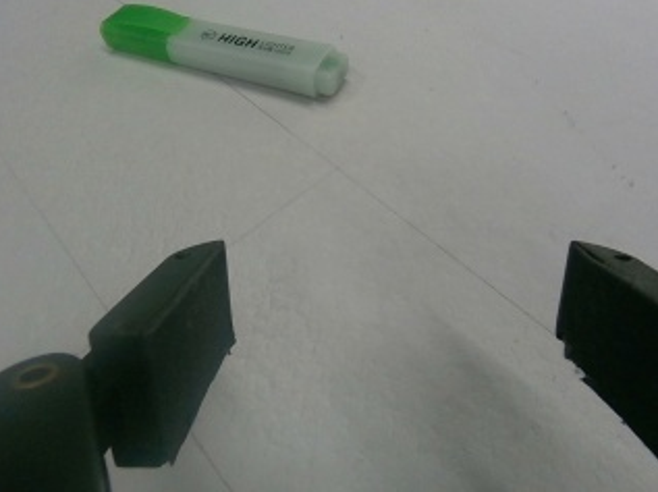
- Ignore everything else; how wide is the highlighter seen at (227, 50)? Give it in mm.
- 23 millimetres, roughly.
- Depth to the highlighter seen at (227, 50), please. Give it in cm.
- The camera is 19.6 centimetres from the highlighter seen at (227, 50).
